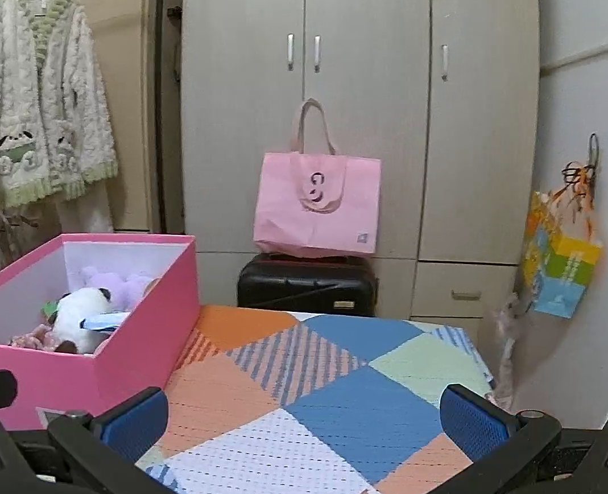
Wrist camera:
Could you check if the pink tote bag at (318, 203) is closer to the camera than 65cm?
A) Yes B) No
B)
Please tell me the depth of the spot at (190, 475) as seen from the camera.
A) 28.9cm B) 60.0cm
A)
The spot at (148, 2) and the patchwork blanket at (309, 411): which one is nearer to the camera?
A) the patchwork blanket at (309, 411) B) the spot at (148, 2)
A)
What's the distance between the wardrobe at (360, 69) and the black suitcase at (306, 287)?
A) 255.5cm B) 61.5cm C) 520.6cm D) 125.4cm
B)
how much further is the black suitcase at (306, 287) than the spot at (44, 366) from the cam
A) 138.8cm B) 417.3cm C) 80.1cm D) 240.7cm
C)
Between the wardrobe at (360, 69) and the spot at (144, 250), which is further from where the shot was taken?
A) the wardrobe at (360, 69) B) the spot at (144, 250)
A)
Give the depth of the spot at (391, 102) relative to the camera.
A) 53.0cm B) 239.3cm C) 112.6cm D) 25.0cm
C)
